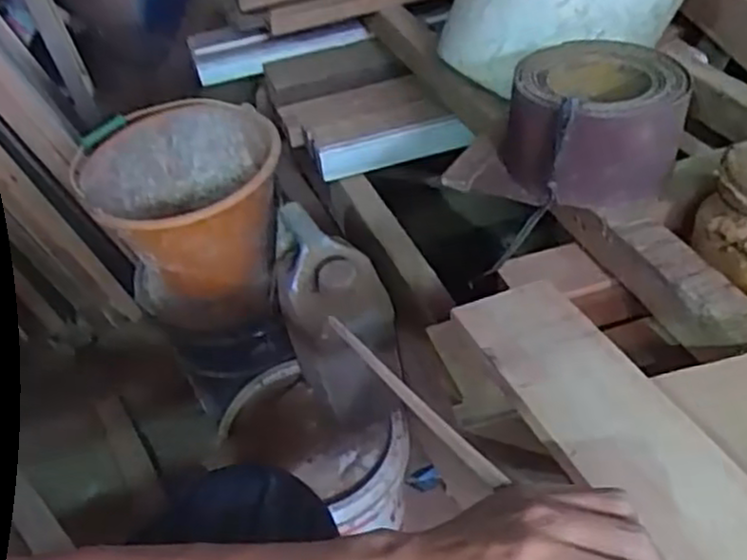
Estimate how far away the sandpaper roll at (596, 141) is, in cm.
80.7
